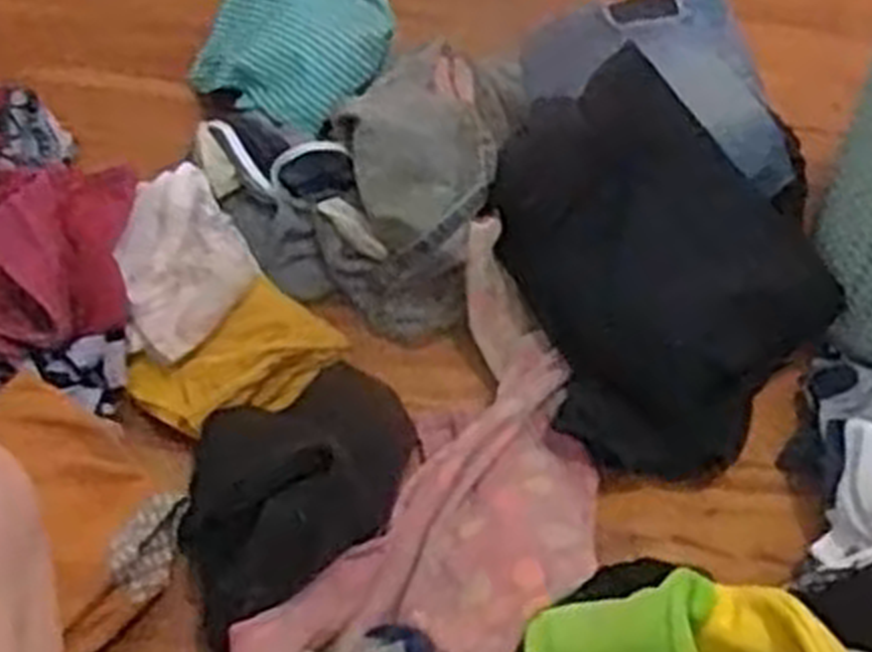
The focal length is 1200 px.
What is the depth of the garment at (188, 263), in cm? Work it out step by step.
Endpoints: (184, 161), (184, 357)
Physical size ≈ 16.5 cm
Size in pixels = 357 - 161 = 196 px
Depth = focal length · physical size / size in pixels = 1200 · 16.5 / 196 = 101.0 cm
